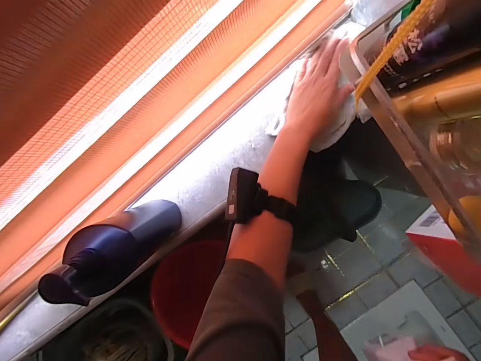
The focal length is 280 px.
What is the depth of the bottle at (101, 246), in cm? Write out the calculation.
Edges: (49, 303), (162, 199)
Real size ≈ 22.0 cm
Size in the image = √((162 - 49)² + (303 - 199)²) = 154 px
Depth = focal length · real size / size in the image = 280 · 22.0 / 154 = 40.0 cm
